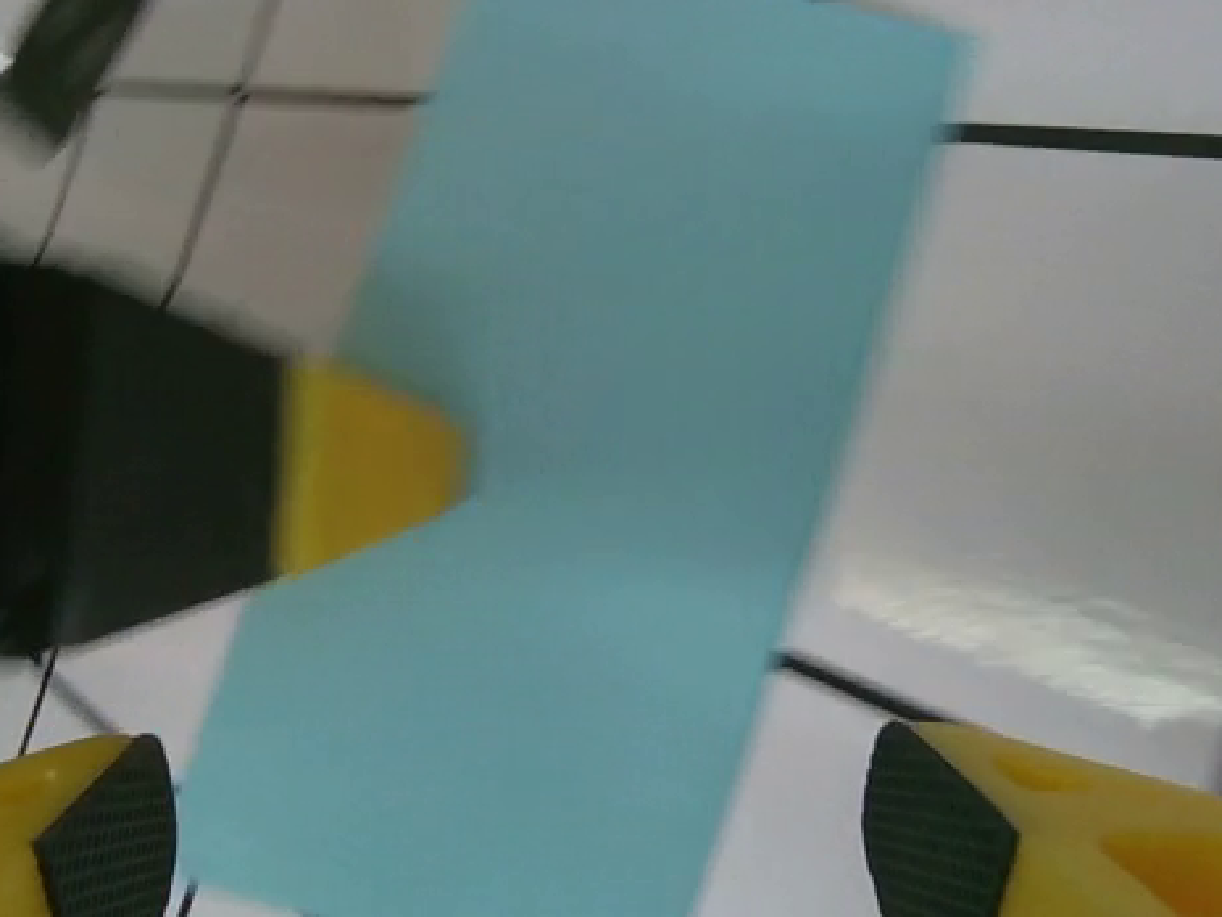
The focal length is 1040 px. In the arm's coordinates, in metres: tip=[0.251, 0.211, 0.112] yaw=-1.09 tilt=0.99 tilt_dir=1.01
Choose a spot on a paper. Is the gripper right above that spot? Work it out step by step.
Paper: pixel (630, 470)
Spot straight below the gripper: (909, 770)
Offset right in the picture ≈ -0.034 m
Offset up in the picture ≈ 0.053 m
Picture right, in the arm's axes = (cos(yaw), sin(yaw)) = (cos(-1.09), sin(-1.09)) = (0.462, -0.887)
Picture up, in the arm's axes = (-sin(yaw), cos(yaw)) = (0.887, 0.462)
Move = offset right * picture right + offset up * picture up = -0.034 * (0.462, -0.887) + 0.053 * (0.887, 0.462) = (0.031, 0.055) m
Goal = tip + move = (0.251, 0.211) + (0.031, 0.055) = (0.282, 0.266) m
Length of the move = sqrt(0.031^2 + 0.055^2) = 0.063 m
Lined up (within 0.02 m)? 0.063 >= 0.02, so no
